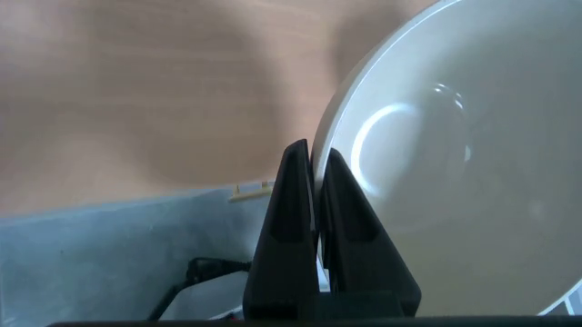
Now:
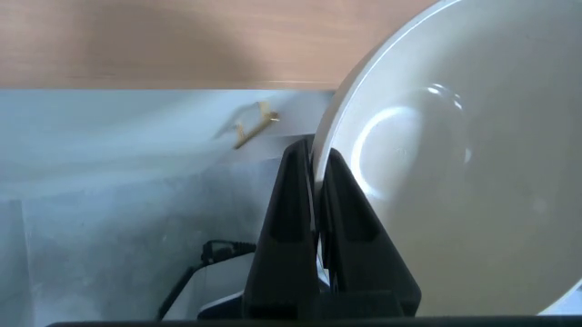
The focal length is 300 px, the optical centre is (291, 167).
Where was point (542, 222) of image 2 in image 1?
out of view
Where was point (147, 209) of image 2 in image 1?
[131, 229]
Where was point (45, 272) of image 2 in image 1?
[17, 299]
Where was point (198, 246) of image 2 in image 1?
[183, 265]
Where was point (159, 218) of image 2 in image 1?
[143, 239]
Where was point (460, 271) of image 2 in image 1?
out of view
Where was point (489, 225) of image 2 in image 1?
out of view
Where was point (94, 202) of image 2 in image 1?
[73, 223]
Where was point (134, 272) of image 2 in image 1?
[114, 295]
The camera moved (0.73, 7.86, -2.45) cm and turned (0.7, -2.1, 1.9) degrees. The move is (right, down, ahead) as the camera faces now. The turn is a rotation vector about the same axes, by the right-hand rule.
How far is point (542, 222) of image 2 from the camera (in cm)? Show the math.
Match in image 1: out of view, so can't triangulate
Estimated depth ≈ 15.7 cm
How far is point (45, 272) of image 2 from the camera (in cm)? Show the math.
Match in image 1: (17, 299)
Lens distortion: small
With the camera's turn undone = (17, 299) rotated by (-0.7, 2.1, -1.9) degrees = (39, 308)
Disparity in y = 308 - 272 = 36 px
Pixels from centre = 308 - 167 = 141 px
Depth = (focal length × move down - pixels from centre × move ahead) / disparity = (300 × 7.86 - 141 × (-2.45)) / 36 = (2358 - (-345.45)) / 36 = 2703.45 / 36 = 75.1 cm
